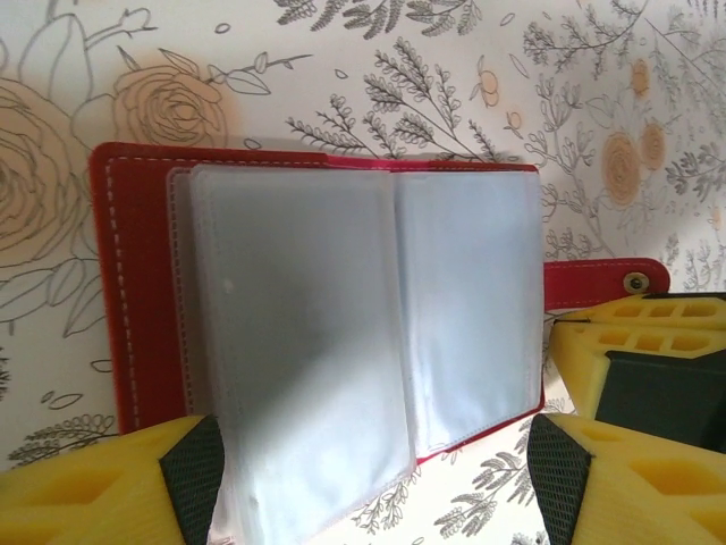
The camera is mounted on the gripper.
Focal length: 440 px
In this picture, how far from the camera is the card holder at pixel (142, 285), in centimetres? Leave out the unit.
9.7

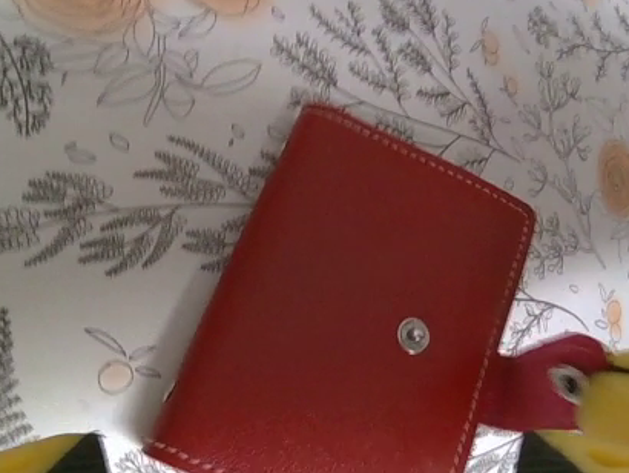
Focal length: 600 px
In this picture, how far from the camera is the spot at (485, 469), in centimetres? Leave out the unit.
22.4

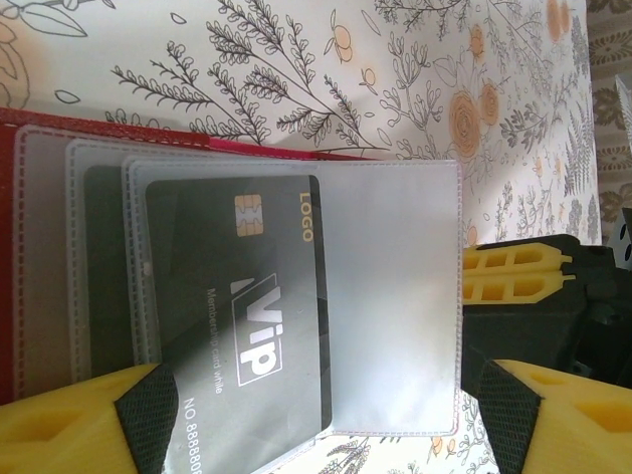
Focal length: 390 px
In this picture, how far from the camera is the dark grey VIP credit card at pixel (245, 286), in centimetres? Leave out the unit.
10.4

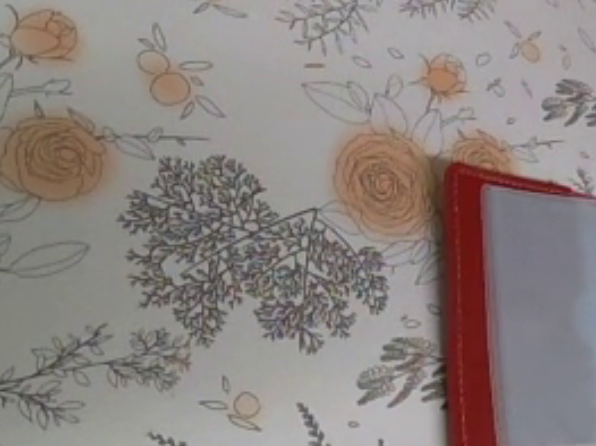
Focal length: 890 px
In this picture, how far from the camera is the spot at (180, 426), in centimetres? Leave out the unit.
25.7

